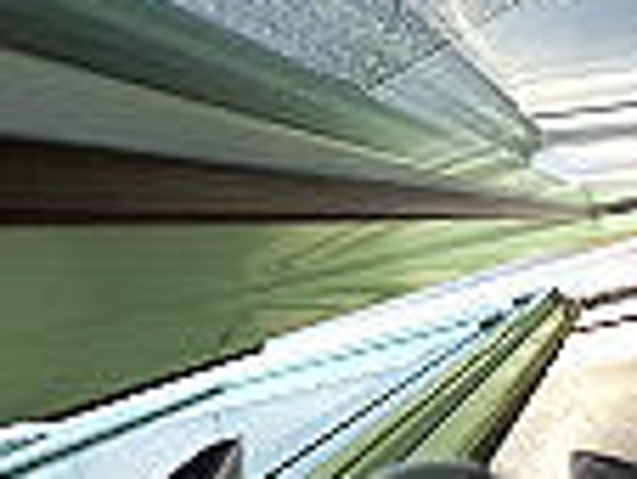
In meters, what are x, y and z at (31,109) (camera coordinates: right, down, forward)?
(-0.070, -0.032, 0.127)

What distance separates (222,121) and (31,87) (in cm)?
5.9

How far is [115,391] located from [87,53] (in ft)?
0.344

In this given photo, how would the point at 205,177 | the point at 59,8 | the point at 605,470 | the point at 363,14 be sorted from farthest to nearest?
the point at 363,14
the point at 205,177
the point at 59,8
the point at 605,470

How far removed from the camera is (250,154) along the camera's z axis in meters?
0.182

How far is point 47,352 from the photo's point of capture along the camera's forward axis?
0.149 m

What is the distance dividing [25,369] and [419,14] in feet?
3.386

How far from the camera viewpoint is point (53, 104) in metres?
0.132

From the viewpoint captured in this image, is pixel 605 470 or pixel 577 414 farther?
pixel 577 414

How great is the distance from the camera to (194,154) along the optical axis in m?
0.164

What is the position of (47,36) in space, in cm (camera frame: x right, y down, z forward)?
(-7.1, -5.4, 13.6)

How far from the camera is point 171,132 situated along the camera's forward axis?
0.158m

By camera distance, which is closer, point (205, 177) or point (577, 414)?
point (205, 177)

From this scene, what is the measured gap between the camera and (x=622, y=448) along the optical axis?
85.6 centimetres

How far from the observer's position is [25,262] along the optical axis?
0.133 metres

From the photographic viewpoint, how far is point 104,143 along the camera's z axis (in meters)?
0.141

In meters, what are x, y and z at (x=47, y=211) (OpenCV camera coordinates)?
(-0.067, -0.007, 0.130)

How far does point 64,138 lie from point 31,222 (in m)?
0.023

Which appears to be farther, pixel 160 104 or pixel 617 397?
pixel 617 397

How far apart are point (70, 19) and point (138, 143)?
0.038m

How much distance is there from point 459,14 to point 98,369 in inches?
39.26

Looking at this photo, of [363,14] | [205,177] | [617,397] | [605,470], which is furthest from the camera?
[363,14]

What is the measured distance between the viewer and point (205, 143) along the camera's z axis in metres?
0.168
